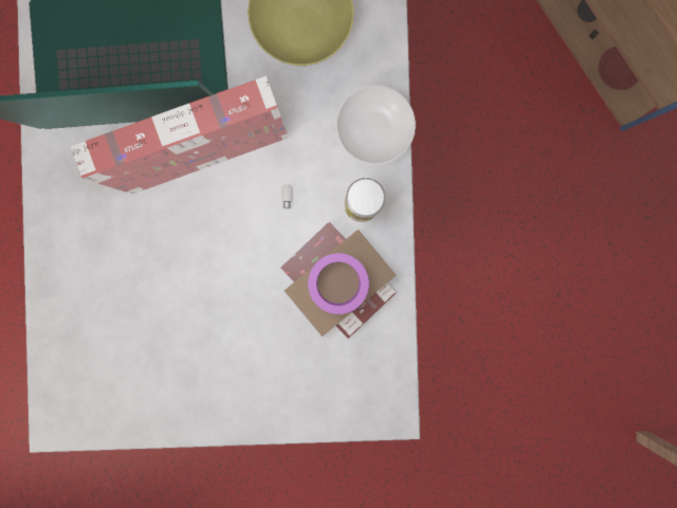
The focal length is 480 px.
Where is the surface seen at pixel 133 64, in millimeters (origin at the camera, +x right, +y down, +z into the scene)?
(-381, -354, 890)

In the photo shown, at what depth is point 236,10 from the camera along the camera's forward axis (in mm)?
905

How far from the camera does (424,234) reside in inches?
64.21

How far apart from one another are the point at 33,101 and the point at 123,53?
25.6 centimetres

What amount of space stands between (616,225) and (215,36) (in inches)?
56.39

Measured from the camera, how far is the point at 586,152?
1639mm

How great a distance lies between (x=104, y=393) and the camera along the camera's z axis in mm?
899

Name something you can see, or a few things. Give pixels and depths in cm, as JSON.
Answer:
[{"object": "laptop", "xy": [116, 58], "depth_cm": 88.9}, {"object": "box", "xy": [183, 139], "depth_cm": 71.8}, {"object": "bowl", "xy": [374, 125], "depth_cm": 90.4}]

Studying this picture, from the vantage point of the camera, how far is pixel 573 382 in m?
1.635

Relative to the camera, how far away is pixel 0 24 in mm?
1615

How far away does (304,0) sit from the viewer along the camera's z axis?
900 millimetres

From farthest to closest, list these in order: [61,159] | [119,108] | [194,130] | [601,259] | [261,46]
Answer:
[601,259] > [61,159] > [261,46] > [119,108] > [194,130]

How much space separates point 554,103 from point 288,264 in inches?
48.93

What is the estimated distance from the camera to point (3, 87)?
1.615m

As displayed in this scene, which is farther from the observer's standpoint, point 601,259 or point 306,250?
point 601,259

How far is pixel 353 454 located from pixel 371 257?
3.327ft

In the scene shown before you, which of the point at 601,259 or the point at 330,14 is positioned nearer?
the point at 330,14

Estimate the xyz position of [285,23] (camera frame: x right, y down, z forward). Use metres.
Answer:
(-0.101, -0.434, 0.902)
